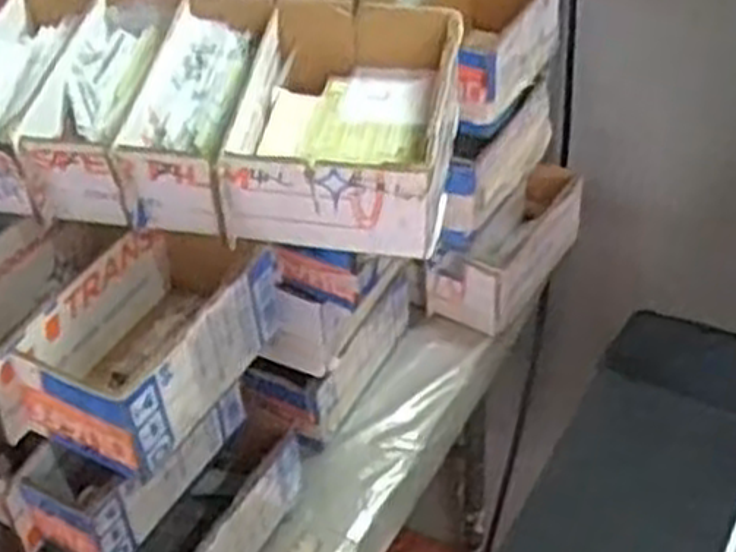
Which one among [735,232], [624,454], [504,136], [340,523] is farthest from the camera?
[735,232]

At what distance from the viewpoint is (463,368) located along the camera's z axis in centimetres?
90.1

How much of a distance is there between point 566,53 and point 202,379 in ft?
1.57

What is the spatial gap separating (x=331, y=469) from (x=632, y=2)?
486 millimetres

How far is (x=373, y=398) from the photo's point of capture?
883 millimetres

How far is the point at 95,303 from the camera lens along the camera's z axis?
2.260 feet

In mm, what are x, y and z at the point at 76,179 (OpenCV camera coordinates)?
(-182, -60, 663)

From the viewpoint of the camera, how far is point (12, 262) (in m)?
0.72

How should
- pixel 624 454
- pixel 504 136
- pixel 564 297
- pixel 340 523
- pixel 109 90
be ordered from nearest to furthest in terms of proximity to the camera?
pixel 624 454, pixel 109 90, pixel 340 523, pixel 504 136, pixel 564 297

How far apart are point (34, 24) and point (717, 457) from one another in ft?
1.82

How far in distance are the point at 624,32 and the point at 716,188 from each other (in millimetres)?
166

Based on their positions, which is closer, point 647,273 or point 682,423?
point 682,423

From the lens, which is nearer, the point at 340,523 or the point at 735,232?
the point at 340,523

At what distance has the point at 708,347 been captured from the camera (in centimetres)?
74.8

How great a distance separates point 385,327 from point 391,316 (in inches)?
0.45

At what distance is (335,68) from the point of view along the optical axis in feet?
2.46

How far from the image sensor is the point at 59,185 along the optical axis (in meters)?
0.68

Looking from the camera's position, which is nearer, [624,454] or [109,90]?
[624,454]

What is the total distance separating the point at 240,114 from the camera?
2.196ft

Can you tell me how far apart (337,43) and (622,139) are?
15.09 inches

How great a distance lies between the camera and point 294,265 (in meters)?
0.73

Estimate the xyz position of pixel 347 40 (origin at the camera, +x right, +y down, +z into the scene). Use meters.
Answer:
(-0.014, -0.165, 0.742)

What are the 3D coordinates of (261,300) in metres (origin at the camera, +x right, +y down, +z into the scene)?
(-0.069, 0.016, 0.689)
